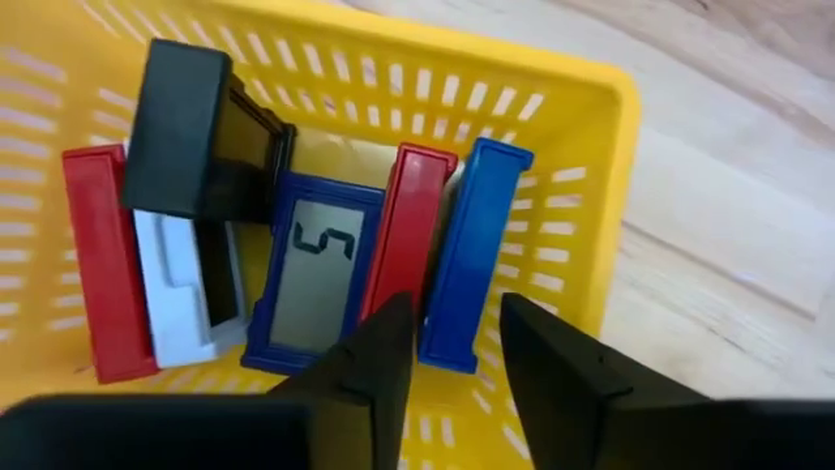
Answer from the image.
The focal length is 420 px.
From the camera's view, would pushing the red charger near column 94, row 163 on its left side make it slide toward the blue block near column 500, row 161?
Yes
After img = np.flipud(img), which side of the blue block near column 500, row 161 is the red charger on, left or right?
Left
